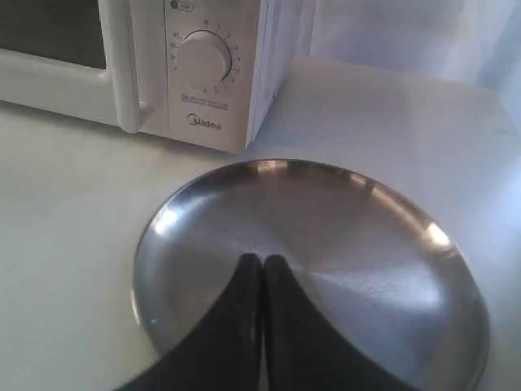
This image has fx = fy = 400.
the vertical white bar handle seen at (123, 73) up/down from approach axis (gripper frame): Up: 35 mm.
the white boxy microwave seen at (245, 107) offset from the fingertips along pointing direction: 283 mm.
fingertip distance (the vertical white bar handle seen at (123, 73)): 309 mm.
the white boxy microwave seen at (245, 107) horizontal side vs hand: Left.
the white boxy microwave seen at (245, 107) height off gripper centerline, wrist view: Up: 4 mm.
